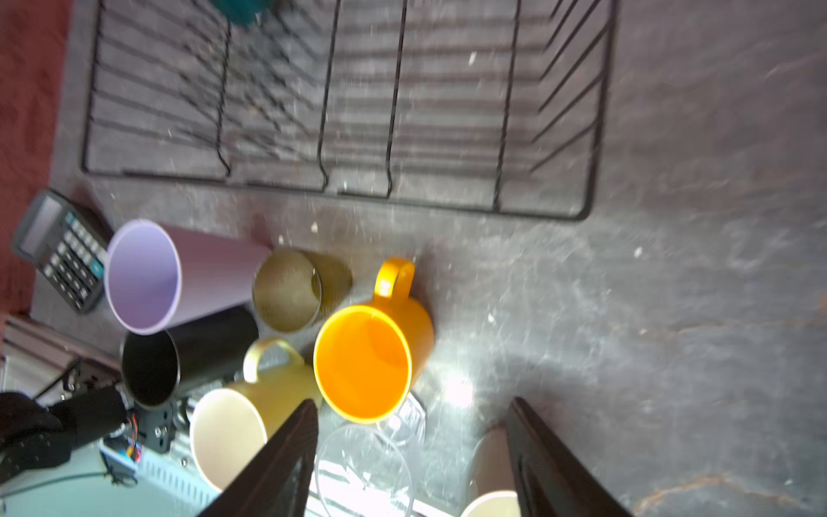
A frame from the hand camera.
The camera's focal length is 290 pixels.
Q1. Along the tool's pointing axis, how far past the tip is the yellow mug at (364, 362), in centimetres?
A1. 15.0

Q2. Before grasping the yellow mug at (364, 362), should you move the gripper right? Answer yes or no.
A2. No.

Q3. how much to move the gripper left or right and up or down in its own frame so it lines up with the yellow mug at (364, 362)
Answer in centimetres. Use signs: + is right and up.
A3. (-4.6, -13.3)

